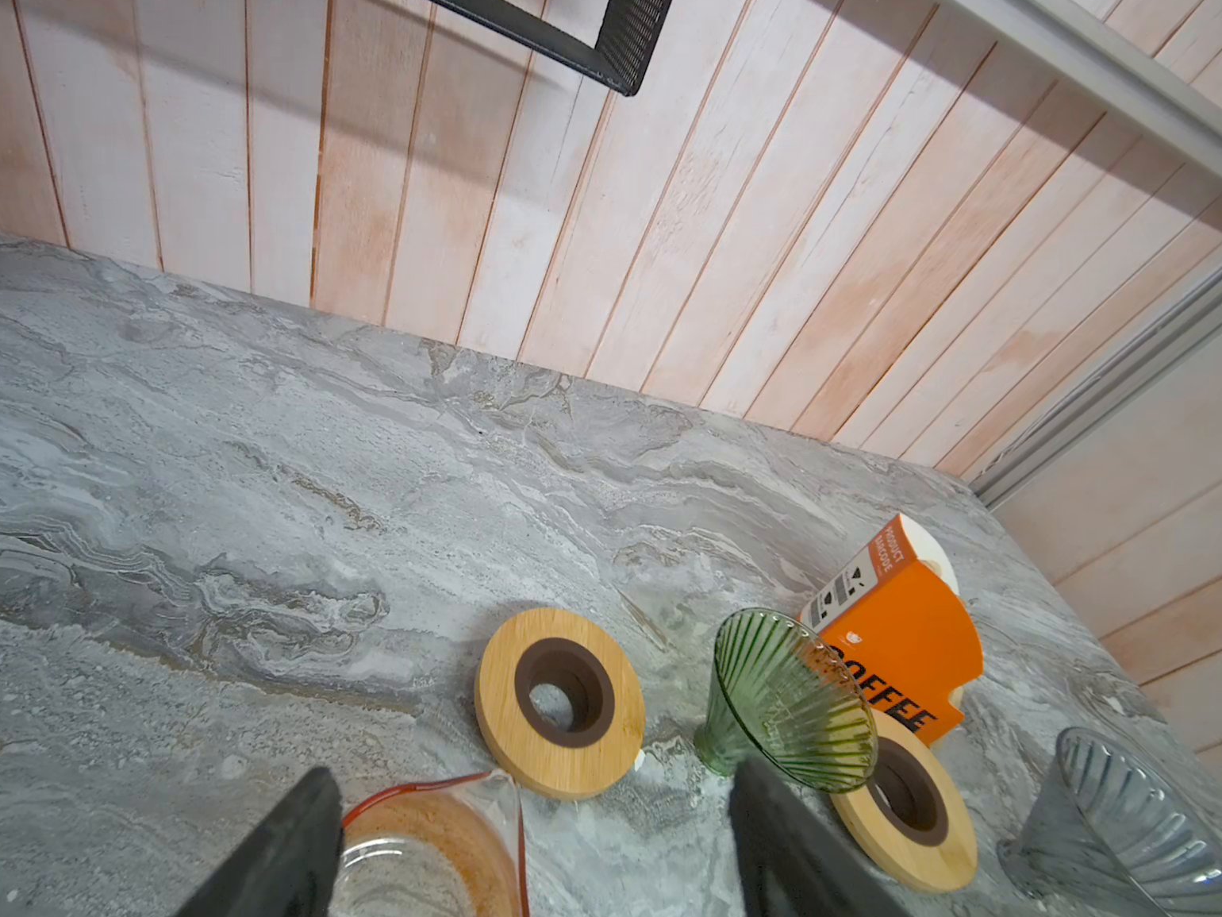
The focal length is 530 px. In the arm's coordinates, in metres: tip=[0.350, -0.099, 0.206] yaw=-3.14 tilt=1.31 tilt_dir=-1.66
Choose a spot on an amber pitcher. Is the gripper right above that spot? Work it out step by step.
Amber pitcher: at (439, 853)
Spot straight below the gripper: below the image
Gap right in the image ~ 0.019 m
Gap up in the image ~ 0.043 m
Image right, in the arm's axes = (cos(yaw), sin(yaw)) = (cos(-3.14), sin(-3.14)) = (-1.000, -0.002)
Image up, in the arm's axes = (-sin(yaw), cos(yaw)) = (0.002, -1.000)
Move = gap right * image right + gap up * image up = 0.019 * (-1.000, -0.002) + 0.043 * (0.002, -1.000) = (-0.019, -0.043) m
Goal = tip + move = (0.350, -0.099) + (-0.019, -0.043) = (0.331, -0.142) m
Length of the move = sqrt((-0.019)**2 + (-0.043)**2) = 0.047 m
Lined up (within 0.02 m)? 0.047 >= 0.02, so no
